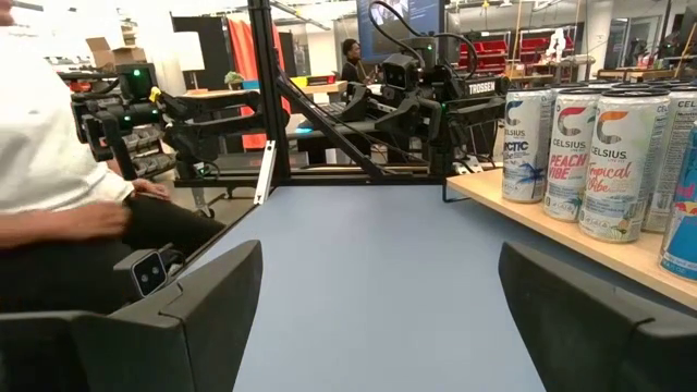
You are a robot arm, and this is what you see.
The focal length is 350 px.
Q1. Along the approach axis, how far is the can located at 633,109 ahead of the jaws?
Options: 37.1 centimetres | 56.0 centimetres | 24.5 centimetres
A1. 24.5 centimetres

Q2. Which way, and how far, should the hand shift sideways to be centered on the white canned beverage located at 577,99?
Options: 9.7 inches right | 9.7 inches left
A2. 9.7 inches right

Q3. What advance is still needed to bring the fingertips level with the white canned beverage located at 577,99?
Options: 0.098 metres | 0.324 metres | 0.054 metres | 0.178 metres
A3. 0.324 metres

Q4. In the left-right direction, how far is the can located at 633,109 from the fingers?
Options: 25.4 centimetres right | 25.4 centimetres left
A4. 25.4 centimetres right

